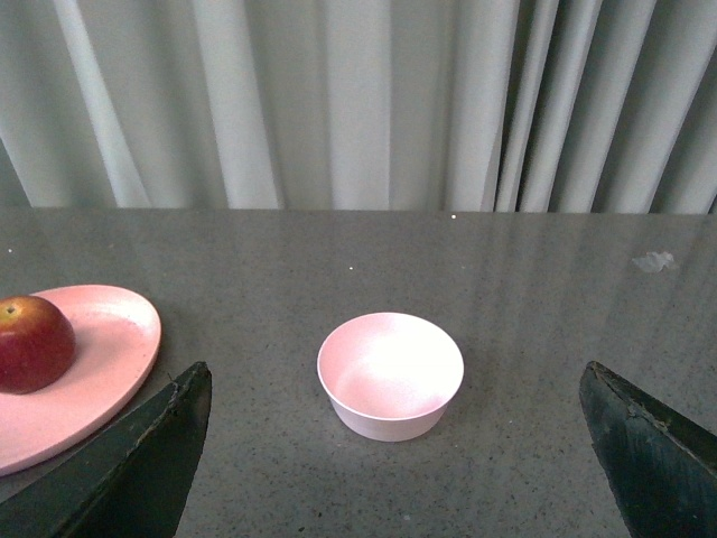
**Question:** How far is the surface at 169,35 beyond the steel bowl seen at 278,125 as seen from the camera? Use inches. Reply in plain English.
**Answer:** I don't see the steel bowl anywhere in the frame.

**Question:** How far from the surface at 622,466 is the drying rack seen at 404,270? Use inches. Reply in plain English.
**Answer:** I don't see a drying rack.

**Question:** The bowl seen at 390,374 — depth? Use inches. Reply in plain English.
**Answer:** The z-distance from the camera to the bowl seen at 390,374 is 16.7 inches.

